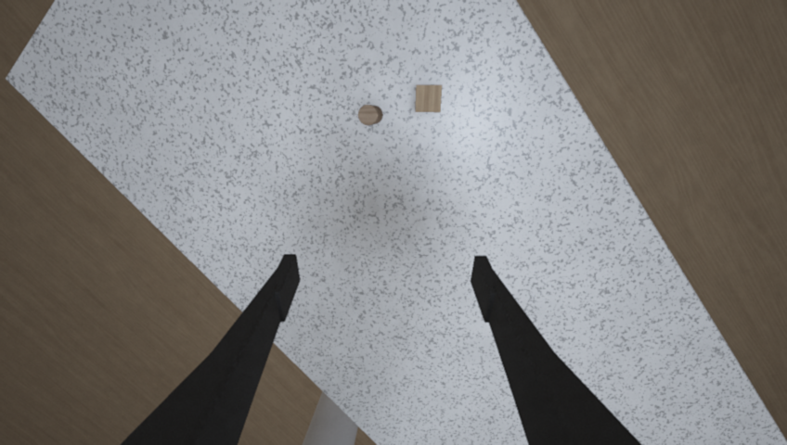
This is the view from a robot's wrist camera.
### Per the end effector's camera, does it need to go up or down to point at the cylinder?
Move the hand up.

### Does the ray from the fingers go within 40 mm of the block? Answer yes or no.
No.

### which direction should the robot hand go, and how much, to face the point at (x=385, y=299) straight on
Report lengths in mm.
About 4 mm to the left and 209 mm down.

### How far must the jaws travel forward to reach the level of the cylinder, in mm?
205 mm along the approach axis.

